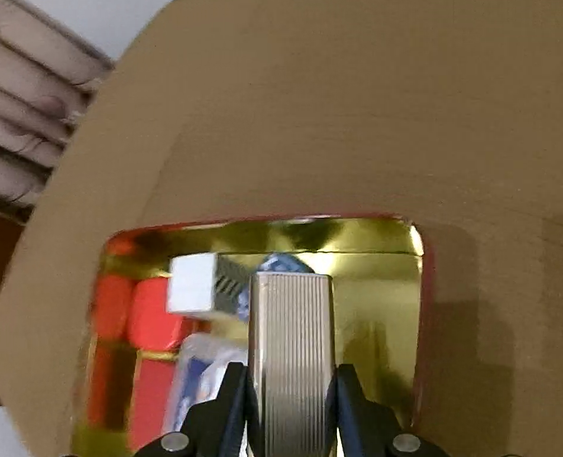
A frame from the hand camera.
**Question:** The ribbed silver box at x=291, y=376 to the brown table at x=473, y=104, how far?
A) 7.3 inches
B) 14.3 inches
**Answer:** A) 7.3 inches

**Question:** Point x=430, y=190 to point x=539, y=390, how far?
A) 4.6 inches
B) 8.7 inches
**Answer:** A) 4.6 inches

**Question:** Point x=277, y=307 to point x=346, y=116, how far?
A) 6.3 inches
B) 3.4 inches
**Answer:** A) 6.3 inches

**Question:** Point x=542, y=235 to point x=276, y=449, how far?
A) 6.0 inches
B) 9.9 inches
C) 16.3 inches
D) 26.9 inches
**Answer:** A) 6.0 inches

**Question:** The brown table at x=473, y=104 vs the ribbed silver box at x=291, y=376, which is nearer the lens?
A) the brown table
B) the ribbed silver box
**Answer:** B) the ribbed silver box

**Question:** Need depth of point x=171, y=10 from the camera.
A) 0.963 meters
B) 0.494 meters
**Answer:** B) 0.494 meters

